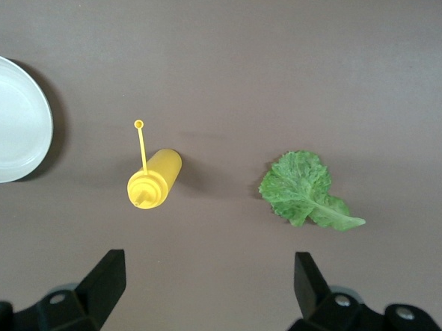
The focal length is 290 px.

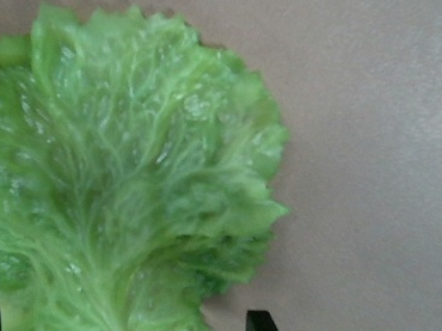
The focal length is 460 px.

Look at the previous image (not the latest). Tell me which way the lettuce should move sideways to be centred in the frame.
Left.

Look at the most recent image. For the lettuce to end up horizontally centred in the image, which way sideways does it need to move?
Right.

